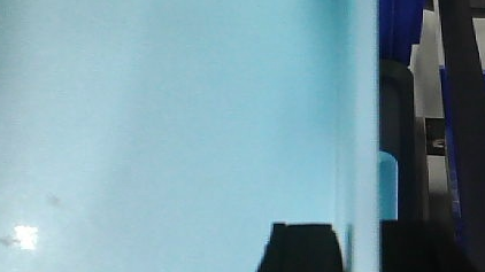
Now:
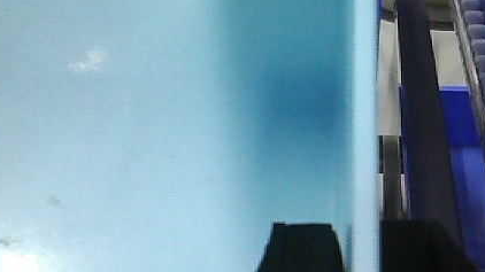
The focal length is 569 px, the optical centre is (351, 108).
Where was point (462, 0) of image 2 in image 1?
out of view
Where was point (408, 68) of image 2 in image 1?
[450, 31]
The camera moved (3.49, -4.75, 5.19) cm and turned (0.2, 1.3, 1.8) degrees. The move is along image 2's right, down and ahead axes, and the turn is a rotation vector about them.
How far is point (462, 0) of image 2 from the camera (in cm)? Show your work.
In image 1: out of view, so can't triangulate
Estimated depth ≈ 79.4 cm
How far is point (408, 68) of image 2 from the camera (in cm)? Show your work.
In image 1: (450, 31)
Lens distortion: small
With the camera's turn undone = (450, 31) rotated by (-0.2, -1.3, -1.8) degrees = (434, 30)
Shift in y = 30 − 68 = -38 px
Pixels from centre = 30 − 108 = -78 px
Depth = (focal length × move down − pixels from centre × move ahead) / shift = (569 × (-4.75) − (-78) × 5.19) / (-38) = (-2702.75 − (-404.82)) / (-38) = -2297.93 / (-38) = 60.5 cm
